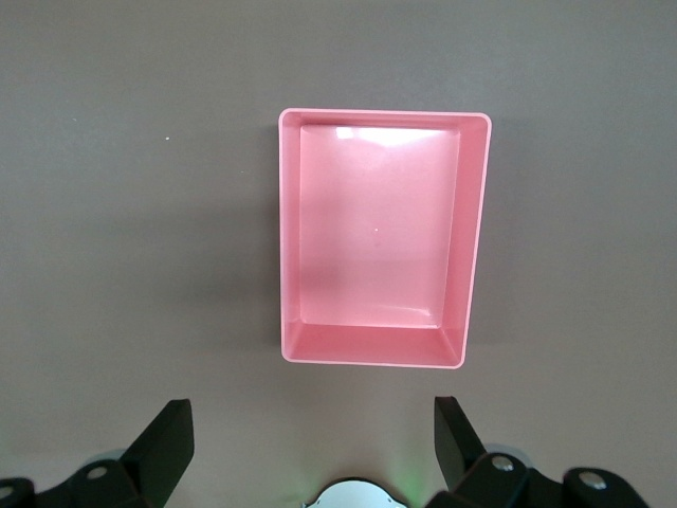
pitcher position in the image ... Not found.
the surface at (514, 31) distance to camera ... 0.52 meters.
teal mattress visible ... No.
